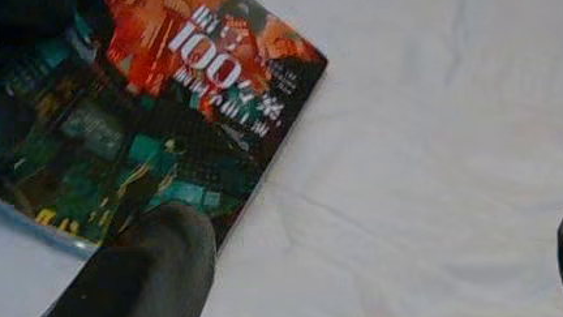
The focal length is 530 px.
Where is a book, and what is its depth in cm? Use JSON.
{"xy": [175, 86], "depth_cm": 29.8}
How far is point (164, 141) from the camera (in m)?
0.284
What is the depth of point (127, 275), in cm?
7.1
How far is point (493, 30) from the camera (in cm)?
48.0
